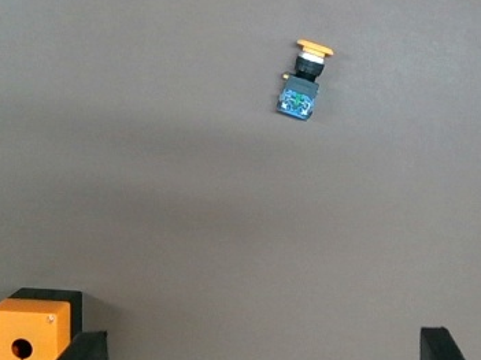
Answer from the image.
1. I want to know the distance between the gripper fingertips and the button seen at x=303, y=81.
389 mm
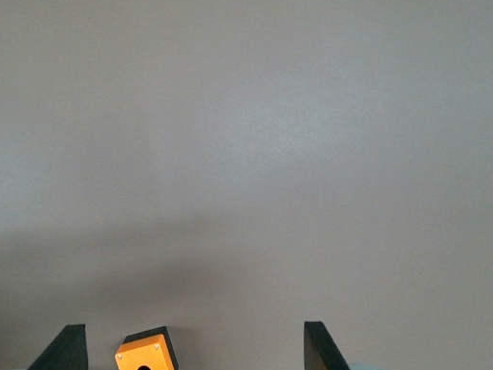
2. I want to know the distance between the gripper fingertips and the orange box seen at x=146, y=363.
442 mm
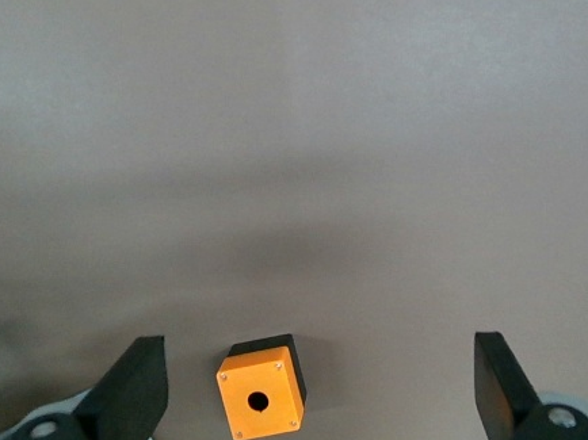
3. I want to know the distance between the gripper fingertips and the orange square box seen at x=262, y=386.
413 mm
